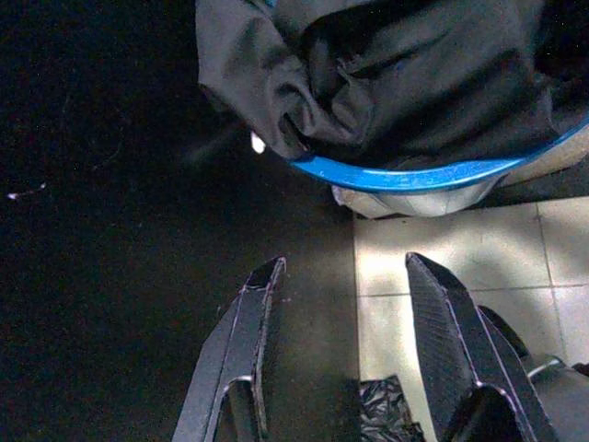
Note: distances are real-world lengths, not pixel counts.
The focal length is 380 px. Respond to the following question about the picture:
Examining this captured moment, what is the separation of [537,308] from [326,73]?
620 millimetres

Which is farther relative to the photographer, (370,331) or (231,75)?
(370,331)

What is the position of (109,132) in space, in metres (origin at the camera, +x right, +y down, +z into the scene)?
(-0.106, -0.049, 0.208)

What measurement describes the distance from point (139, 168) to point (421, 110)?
6.70 inches

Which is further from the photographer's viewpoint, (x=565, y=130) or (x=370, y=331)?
(x=370, y=331)

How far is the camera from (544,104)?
180 mm

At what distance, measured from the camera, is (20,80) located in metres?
0.164

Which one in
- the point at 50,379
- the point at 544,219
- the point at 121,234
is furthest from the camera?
the point at 544,219

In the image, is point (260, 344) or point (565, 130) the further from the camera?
point (565, 130)

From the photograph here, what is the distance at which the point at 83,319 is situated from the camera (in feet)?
0.590

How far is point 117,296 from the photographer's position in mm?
200

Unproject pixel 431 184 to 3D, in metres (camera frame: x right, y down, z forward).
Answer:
(0.082, -0.022, 0.231)

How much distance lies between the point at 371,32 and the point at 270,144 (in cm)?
9.8

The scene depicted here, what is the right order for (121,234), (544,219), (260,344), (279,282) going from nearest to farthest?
(260,344) < (279,282) < (121,234) < (544,219)

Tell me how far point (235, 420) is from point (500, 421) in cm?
4.8

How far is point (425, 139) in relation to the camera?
0.751 feet

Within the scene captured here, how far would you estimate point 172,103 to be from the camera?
0.262 meters

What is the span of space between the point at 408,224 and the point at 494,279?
183 mm

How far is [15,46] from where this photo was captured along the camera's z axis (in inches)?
6.48

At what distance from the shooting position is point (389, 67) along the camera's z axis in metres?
0.221

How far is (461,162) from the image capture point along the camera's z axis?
22.7 cm

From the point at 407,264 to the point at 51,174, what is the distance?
16.4cm

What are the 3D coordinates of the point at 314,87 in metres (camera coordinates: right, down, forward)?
(0.010, -0.088, 0.248)
